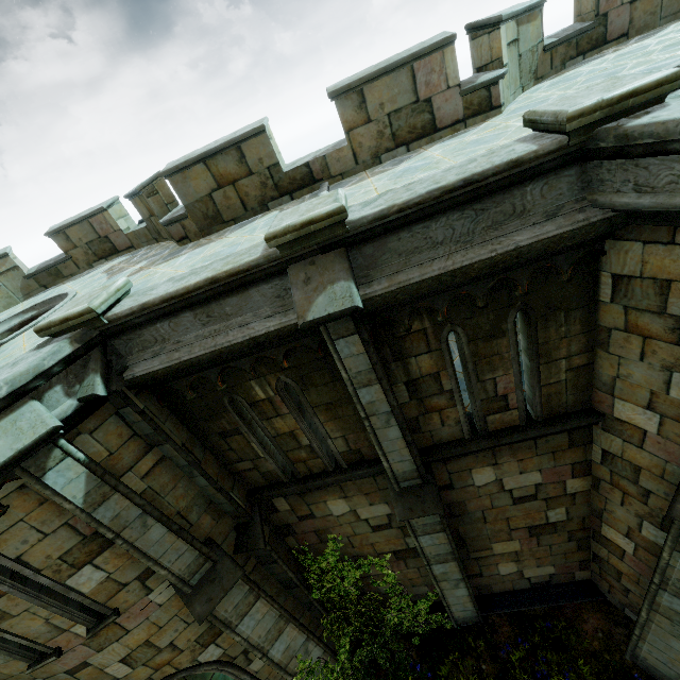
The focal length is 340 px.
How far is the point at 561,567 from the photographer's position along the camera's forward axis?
819cm

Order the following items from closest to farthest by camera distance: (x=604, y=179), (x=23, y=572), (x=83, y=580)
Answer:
(x=604, y=179)
(x=23, y=572)
(x=83, y=580)

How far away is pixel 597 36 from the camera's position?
7805 mm

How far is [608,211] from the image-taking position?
3.74m

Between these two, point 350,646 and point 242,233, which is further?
point 350,646

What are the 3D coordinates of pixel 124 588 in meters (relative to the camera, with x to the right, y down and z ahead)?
(-3.66, 4.22, 5.78)

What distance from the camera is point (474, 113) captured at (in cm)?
642

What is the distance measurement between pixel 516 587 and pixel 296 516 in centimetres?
606

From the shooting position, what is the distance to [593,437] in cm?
612

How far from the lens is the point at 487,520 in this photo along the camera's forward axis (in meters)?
7.38

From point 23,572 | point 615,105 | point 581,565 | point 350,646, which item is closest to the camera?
point 615,105

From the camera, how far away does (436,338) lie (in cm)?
502

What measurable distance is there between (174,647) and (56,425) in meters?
5.51

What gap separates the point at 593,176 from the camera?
12.0 feet

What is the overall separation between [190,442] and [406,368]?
4.00 meters

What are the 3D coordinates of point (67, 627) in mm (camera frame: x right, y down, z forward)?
(-4412, 4653, 5504)

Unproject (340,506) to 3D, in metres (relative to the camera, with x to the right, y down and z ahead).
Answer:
(0.01, 3.57, 7.30)

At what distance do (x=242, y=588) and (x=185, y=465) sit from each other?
2824 millimetres

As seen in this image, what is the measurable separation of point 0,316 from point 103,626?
933cm

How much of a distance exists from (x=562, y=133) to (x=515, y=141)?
55 centimetres

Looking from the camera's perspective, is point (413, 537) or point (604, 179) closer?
point (604, 179)

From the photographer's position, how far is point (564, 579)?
332 inches

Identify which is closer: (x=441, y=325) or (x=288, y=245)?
(x=288, y=245)
